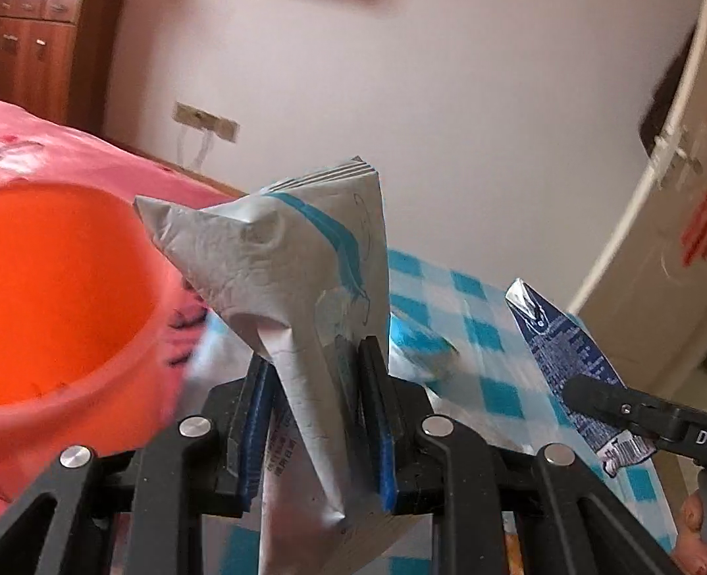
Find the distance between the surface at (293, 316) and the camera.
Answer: about 3.5 inches
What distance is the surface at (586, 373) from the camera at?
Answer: about 7.6 inches
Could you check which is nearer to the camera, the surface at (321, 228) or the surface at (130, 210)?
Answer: the surface at (321, 228)
